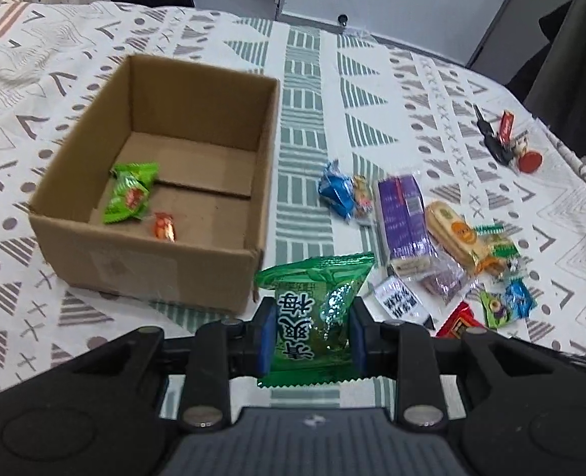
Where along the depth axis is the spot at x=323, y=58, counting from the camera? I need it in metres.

0.56 m

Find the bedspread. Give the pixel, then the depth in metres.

x=15, y=121, 0.35 m

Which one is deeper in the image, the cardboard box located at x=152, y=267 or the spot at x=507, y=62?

the spot at x=507, y=62

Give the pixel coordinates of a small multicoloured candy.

x=362, y=194

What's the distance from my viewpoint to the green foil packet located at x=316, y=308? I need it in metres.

0.14 m

